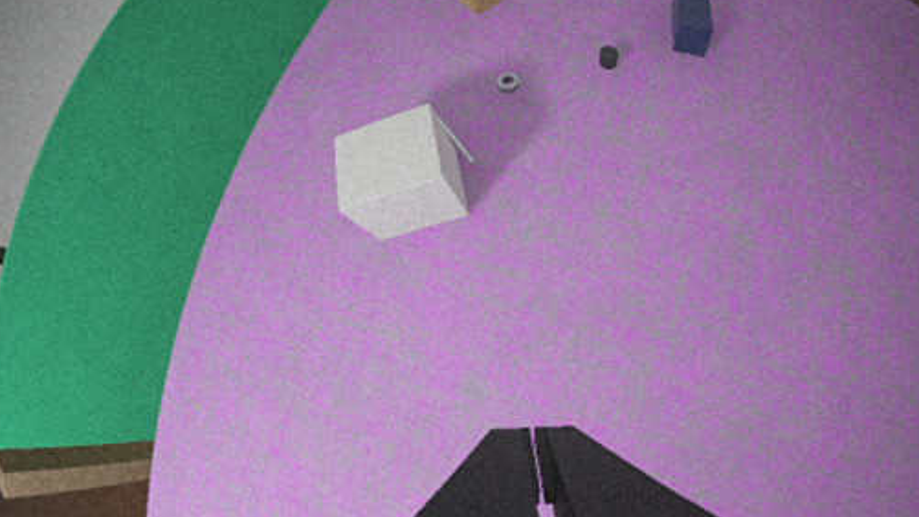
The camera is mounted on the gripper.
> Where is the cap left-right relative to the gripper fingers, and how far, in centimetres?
10.6 centimeters right.
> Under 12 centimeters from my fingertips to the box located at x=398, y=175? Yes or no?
No.
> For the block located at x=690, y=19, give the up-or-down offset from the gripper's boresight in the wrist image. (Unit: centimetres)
22.4 centimeters up.
